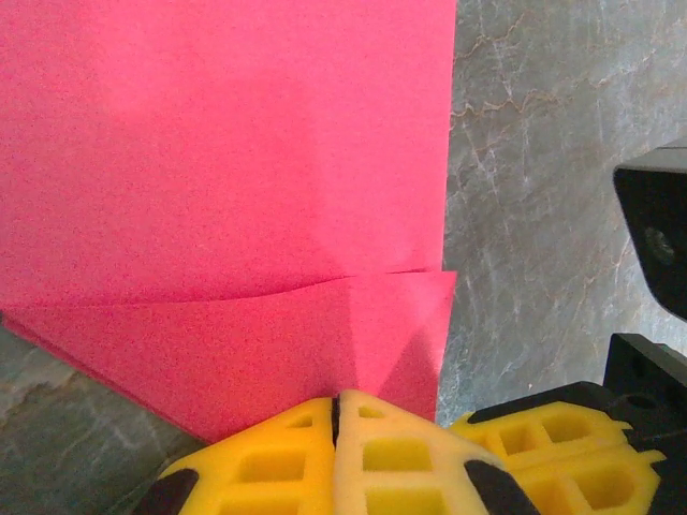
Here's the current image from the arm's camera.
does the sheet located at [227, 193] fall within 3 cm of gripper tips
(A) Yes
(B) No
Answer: B
